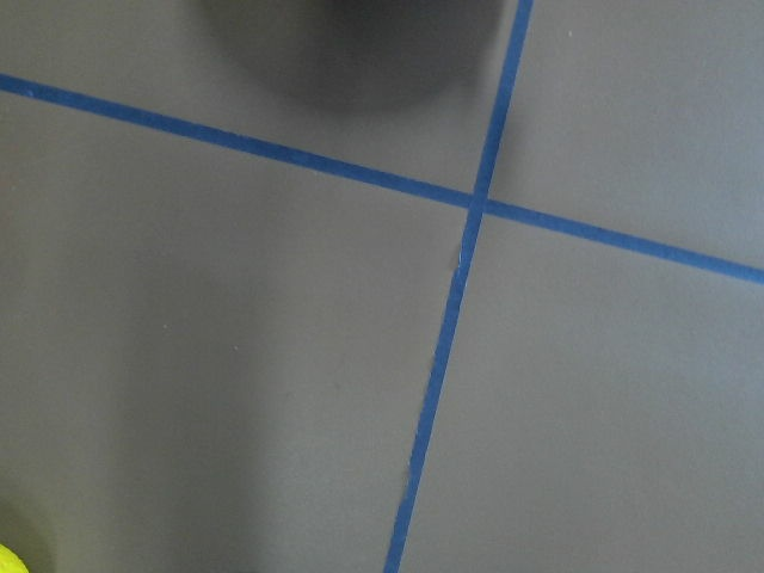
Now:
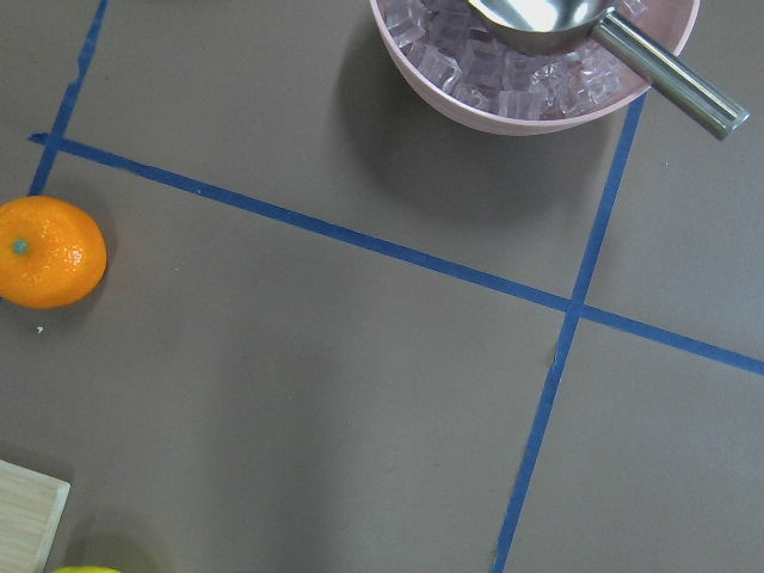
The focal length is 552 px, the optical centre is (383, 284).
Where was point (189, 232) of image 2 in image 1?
[23, 143]
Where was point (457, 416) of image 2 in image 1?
[356, 331]
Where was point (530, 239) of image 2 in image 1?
[425, 129]
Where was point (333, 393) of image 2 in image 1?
[214, 318]
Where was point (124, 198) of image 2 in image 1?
out of view
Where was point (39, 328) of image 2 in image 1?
out of view
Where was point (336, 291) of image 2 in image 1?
[206, 202]
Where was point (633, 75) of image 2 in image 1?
out of view
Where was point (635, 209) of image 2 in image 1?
[539, 88]
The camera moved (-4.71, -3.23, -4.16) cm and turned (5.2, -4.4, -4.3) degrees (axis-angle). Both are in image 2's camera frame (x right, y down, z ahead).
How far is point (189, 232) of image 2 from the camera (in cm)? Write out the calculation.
In image 1: (23, 143)
Lens distortion: small
With the camera's turn undone = (23, 143) rotated by (-5.2, 4.4, 4.3) degrees = (96, 177)
Shift in x = 96 - 189 = -93 px
Pixels from centre = 96 - 383 = -287 px
Depth = (focal length * move right - pixels from centre * move ahead) / shift = (552 * (-4.71) - (-287) * (-4.16)) / (-93) = (-2599.92 - 1193.92) / (-93) = -3793.84 / (-93) = 40.8 cm
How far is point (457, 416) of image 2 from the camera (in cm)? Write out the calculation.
In image 1: (356, 331)
Lens distortion: small
With the camera's turn undone = (356, 331) rotated by (-5.2, 4.4, 4.3) degrees = (393, 381)
Shift in x = 393 - 457 = -64 px
Pixels from centre = 393 - 383 = 10 px
Depth = (focal length * move right - pixels from centre * move ahead) / shift = (552 * (-4.71) - 10 * (-4.16)) / (-64) = (-2599.92 - (-41.6)) / (-64) = -2558.32 / (-64) = 40.0 cm
